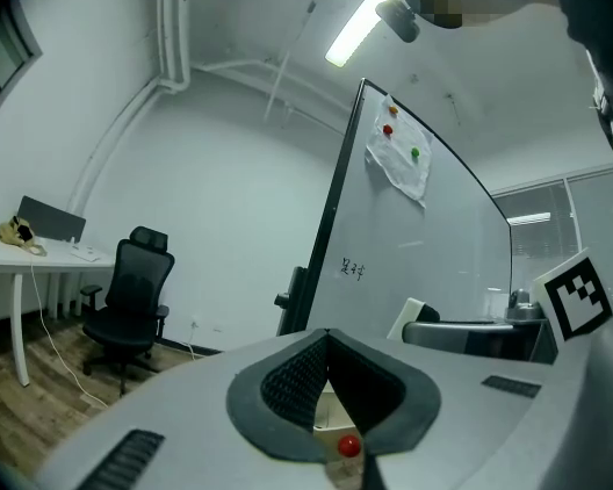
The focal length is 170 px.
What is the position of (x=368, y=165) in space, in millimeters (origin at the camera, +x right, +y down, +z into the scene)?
(129, -171, 337)

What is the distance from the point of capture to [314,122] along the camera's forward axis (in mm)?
2283

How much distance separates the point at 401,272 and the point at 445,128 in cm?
297.1

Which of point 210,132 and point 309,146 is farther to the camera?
point 309,146

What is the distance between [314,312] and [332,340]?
0.605ft

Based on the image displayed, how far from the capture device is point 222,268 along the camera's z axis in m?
1.793

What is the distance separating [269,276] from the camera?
1953mm

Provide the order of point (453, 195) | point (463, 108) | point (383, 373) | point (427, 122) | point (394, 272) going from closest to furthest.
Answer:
point (383, 373) → point (394, 272) → point (453, 195) → point (463, 108) → point (427, 122)

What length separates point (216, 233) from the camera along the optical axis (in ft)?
5.886

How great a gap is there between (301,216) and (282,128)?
1260 millimetres

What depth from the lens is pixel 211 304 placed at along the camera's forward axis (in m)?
1.728

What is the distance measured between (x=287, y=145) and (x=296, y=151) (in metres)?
0.144

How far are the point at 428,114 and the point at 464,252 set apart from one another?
2.608 meters

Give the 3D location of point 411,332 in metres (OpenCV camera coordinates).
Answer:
(0.095, 0.083, 0.135)

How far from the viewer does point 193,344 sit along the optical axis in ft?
5.292

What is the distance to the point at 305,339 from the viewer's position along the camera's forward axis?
3.65 inches

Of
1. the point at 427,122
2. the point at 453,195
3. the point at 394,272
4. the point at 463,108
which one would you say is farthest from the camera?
the point at 427,122

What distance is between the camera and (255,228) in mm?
1938

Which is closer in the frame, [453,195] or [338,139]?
[453,195]

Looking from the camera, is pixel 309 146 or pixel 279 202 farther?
pixel 309 146

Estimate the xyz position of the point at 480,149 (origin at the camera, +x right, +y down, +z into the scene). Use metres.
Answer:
(2.191, -1.262, 1.436)

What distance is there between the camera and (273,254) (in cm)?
198.1

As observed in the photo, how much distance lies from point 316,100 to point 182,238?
7.934ft
